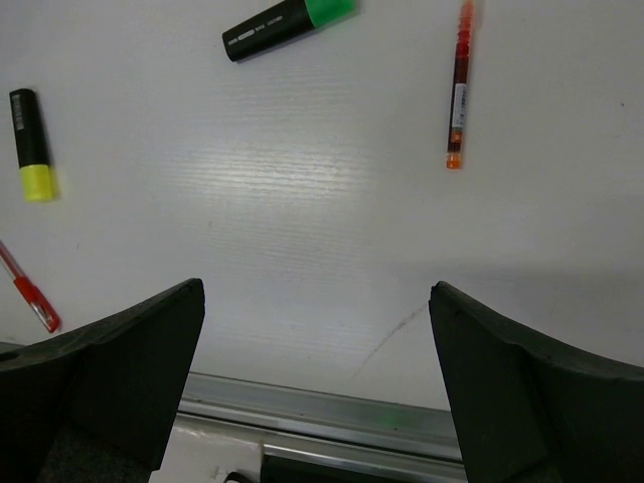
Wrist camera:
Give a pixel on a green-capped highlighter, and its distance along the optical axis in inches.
(290, 18), 11.4 inches
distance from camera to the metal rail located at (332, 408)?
13.0 inches
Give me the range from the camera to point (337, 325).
12.6 inches
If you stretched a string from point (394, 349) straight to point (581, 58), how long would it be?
9.5 inches
